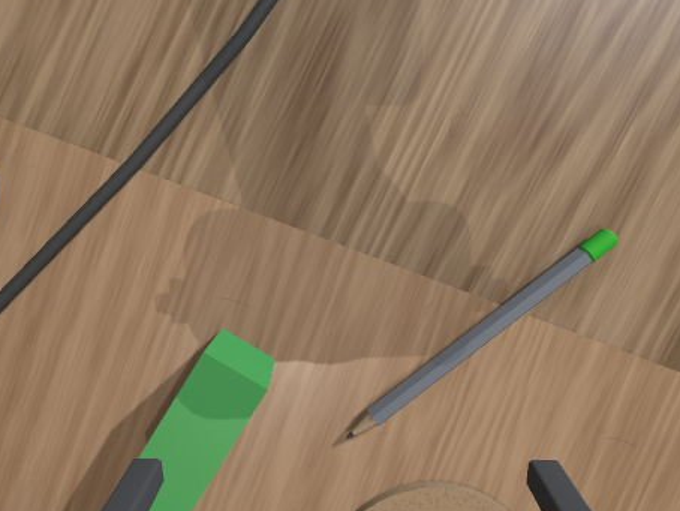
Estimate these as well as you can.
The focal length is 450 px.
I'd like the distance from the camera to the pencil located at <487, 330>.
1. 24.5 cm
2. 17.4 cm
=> 2.
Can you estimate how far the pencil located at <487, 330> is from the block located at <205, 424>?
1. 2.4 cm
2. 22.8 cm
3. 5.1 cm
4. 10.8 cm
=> 4.
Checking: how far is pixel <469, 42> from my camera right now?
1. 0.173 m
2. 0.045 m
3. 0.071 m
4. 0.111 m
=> 1.
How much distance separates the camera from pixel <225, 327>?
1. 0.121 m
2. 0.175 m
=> 2.
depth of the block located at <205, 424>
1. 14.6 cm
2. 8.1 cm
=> 1.
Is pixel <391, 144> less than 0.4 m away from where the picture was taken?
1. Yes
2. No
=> 1.
